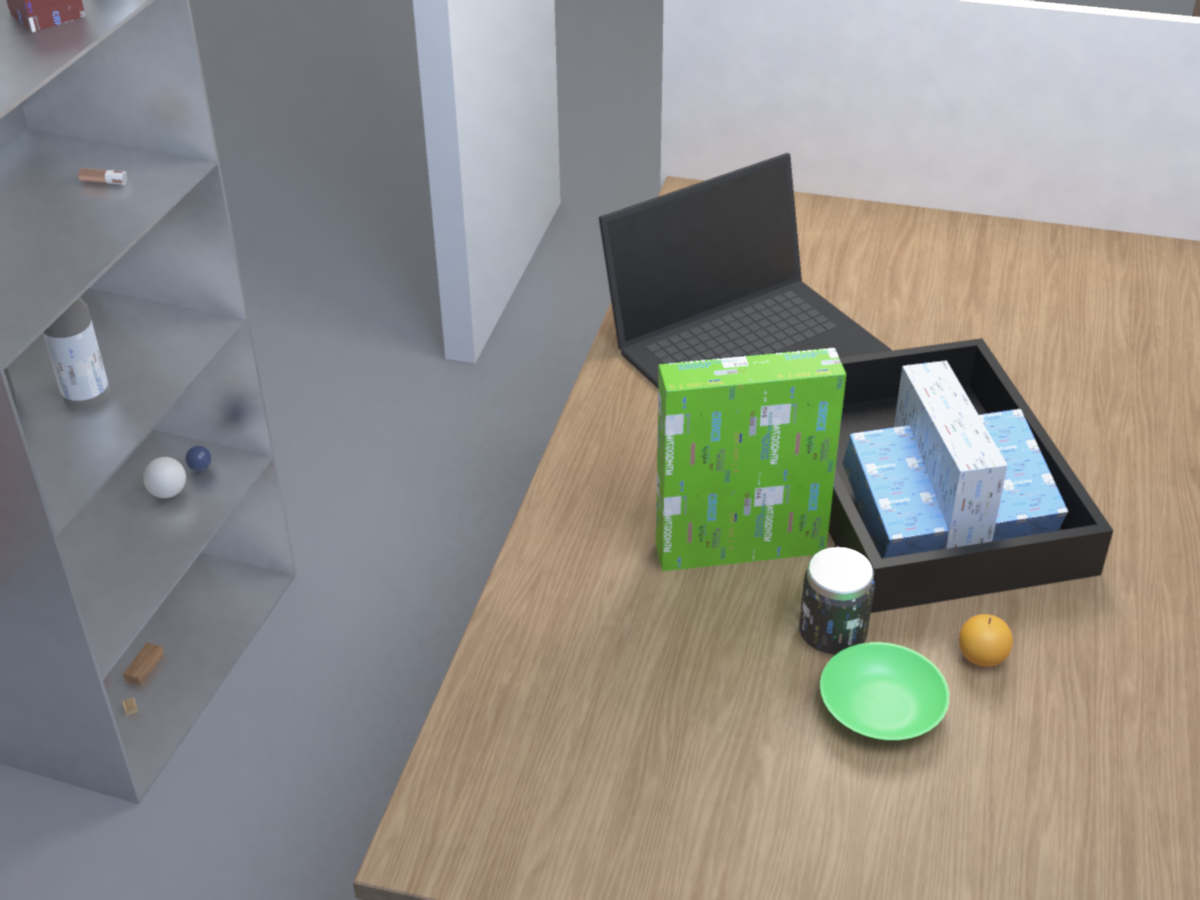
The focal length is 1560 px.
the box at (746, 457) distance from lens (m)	1.82
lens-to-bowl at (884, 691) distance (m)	1.77
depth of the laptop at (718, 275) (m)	2.30
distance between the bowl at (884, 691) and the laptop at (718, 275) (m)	0.77
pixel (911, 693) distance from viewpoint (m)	1.77
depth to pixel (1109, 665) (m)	1.80
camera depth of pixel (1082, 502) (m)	1.90
